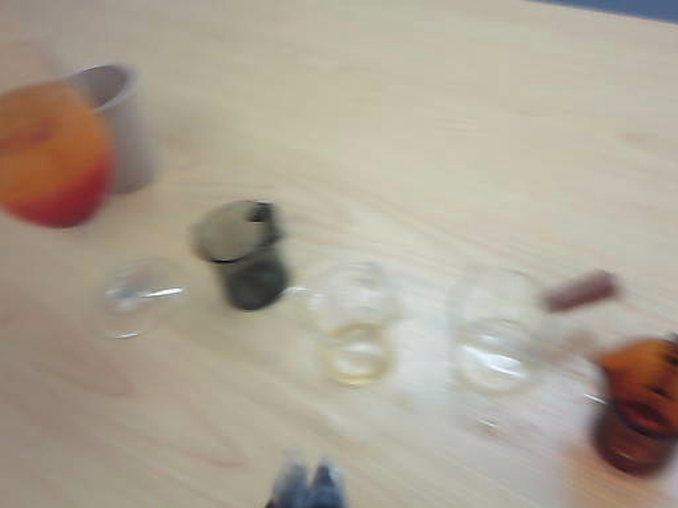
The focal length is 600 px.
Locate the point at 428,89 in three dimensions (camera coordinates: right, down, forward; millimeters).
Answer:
(89, -163, 593)

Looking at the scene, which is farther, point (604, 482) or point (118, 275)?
point (118, 275)

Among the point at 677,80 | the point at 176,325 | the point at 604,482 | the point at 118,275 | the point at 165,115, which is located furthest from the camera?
the point at 165,115

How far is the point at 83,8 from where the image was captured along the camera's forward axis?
82.2 cm

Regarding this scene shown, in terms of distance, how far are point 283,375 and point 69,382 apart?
0.154 metres

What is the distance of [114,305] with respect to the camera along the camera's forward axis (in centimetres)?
47.6

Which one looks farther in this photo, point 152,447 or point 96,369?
point 96,369

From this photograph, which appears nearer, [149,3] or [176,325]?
[176,325]

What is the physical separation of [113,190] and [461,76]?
0.350 metres

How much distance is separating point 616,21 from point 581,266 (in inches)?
13.12

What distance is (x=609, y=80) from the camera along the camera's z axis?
1.828ft

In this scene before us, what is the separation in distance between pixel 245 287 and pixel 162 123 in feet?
0.888

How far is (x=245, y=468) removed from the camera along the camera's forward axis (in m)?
0.375

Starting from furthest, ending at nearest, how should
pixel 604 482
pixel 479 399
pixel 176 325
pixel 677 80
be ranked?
pixel 677 80, pixel 176 325, pixel 479 399, pixel 604 482

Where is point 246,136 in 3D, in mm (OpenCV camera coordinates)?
(-90, -114, 590)

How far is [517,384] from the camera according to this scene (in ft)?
1.245

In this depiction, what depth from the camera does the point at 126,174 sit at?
0.543 m

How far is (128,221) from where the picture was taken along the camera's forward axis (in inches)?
21.13

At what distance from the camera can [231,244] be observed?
439 mm

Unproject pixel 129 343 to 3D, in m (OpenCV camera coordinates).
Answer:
(-0.152, 0.065, 0.451)

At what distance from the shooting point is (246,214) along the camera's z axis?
1.468 ft

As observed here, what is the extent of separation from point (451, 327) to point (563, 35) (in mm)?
377

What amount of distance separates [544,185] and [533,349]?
155mm
